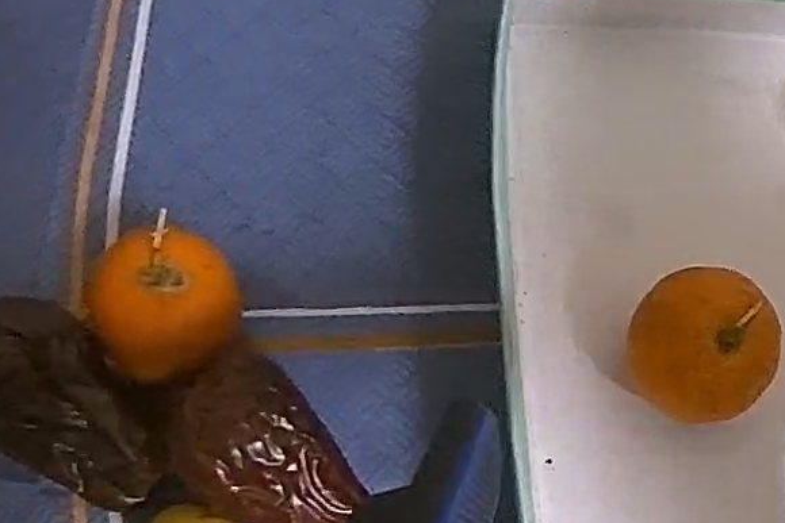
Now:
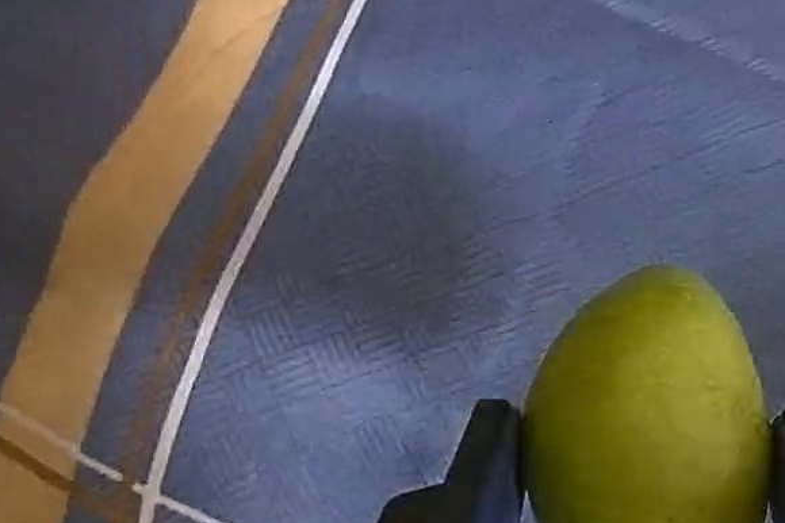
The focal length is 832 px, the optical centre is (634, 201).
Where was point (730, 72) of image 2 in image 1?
out of view
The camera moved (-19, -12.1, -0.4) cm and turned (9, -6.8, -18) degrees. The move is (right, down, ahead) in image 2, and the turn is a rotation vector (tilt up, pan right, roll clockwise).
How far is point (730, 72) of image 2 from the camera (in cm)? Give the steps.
Same point in image 1: out of view, so can't triangulate
Depth by eye ≈ 25.1 cm
